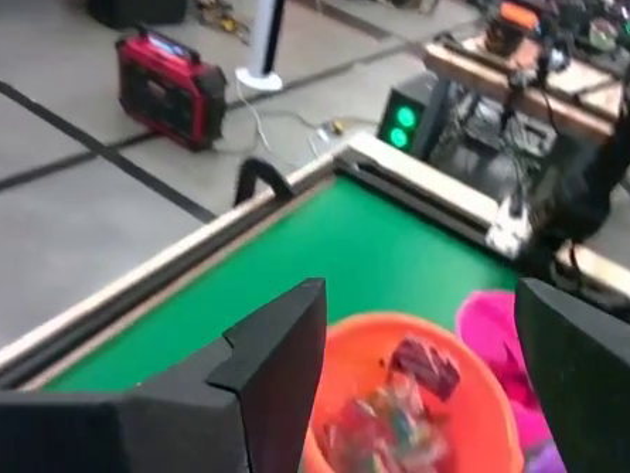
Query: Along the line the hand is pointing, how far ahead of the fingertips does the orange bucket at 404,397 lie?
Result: 21.7 cm
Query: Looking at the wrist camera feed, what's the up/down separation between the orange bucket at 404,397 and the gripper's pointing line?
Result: down 21.6 cm
